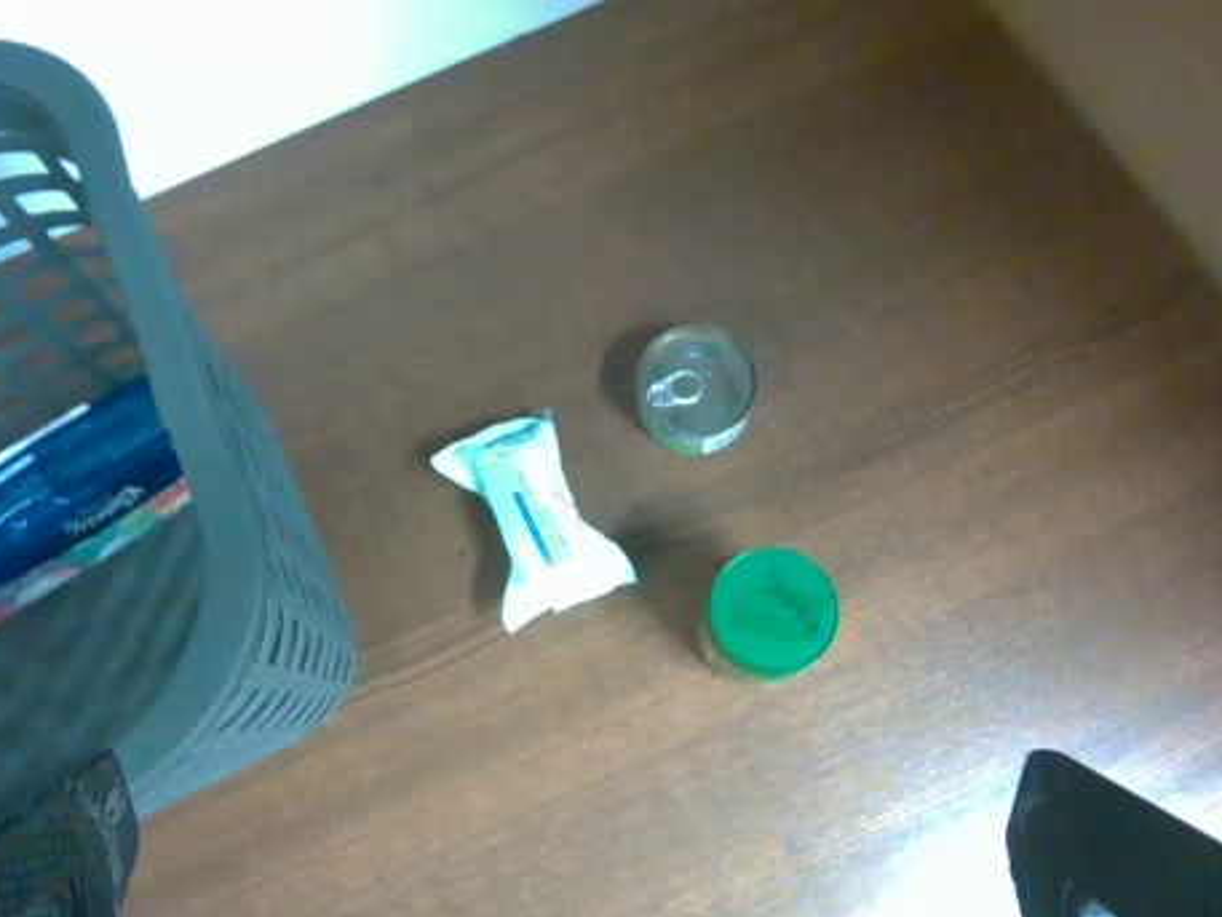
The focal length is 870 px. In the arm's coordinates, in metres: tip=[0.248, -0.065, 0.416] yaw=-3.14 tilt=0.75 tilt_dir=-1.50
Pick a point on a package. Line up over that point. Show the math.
Package: pixel (504, 463)
Spot straight below the gripper: (623, 777)
Offset right in the image: about -0.070 m
Offset up in the image: about 0.179 m
Image right, in the arm's axes = (cos(yaw), sin(yaw)) = (cos(-3.14), sin(-3.14)) = (-1.000, -0.002)
Image up, in the arm's axes = (-sin(yaw), cos(yaw)) = (0.002, -1.000)
Move = offset right * image right + offset up * image up = -0.070 * (-1.000, -0.002) + 0.179 * (0.002, -1.000) = (0.070, -0.179) m
Goal = tip + move = (0.248, -0.065) + (0.070, -0.179) = (0.318, -0.244) m
Length of the move = sqrt(0.070^2 + (-0.179)^2) = 0.192 m
Lined up already (within 0.02 m)? 0.192 >= 0.02, so no
